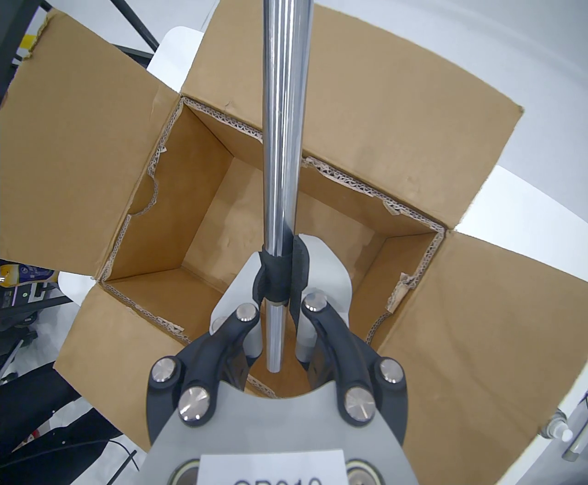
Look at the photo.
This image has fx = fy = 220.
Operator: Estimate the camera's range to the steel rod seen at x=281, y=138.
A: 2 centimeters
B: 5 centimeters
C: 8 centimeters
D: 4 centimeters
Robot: C: 8 centimeters
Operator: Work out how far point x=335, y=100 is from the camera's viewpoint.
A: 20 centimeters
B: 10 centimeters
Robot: A: 20 centimeters
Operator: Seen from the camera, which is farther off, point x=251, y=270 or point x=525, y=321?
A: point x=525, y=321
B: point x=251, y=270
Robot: A: point x=525, y=321
